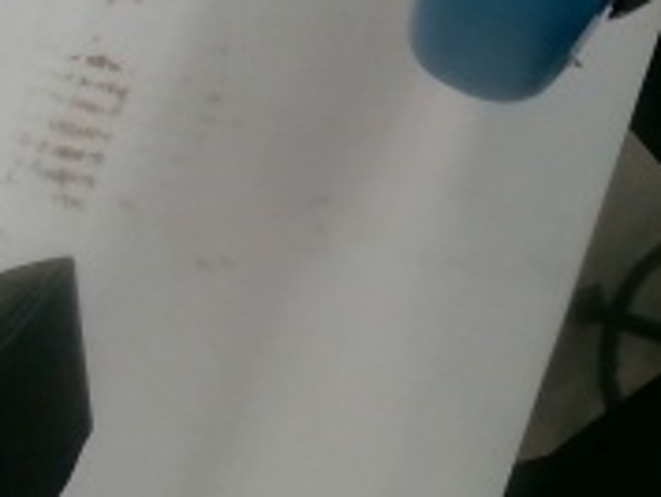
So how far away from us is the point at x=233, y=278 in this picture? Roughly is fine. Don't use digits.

thirty-seven centimetres

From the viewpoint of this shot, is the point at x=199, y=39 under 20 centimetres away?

nope

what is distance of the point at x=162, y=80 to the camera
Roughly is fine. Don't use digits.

thirty-eight centimetres

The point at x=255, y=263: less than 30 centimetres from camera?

nope

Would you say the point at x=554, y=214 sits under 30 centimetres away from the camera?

nope

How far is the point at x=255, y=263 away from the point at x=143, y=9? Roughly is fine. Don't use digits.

thirteen centimetres

